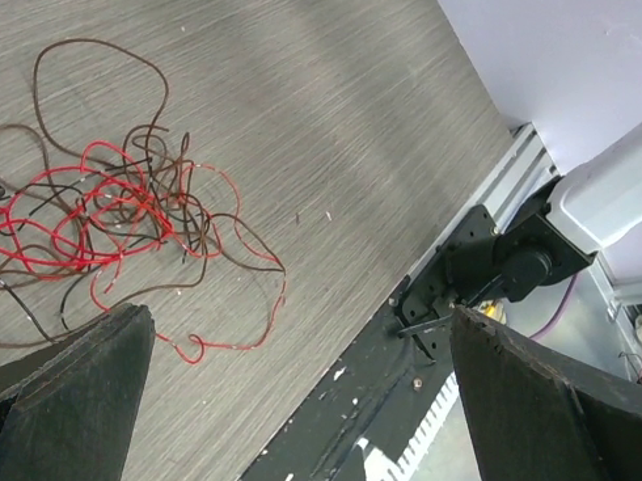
Say the depth of pixel (93, 467).
10.6 cm
Find the depth of pixel (489, 252).
48.6 cm
How far into the scene is pixel (548, 165), counting from the camera?
74.4 cm
what is distance between pixel (203, 171) and pixel (598, 138)
56.8 cm
Estimate, in the real 3D scene, the distance from pixel (241, 337) to pixel (507, 393).
29.1 cm
Compared with pixel (598, 138), is pixel (507, 393) closer to the camera? (Y/N)
Y
What depth does the camera see pixel (241, 337) at?
37.9 cm
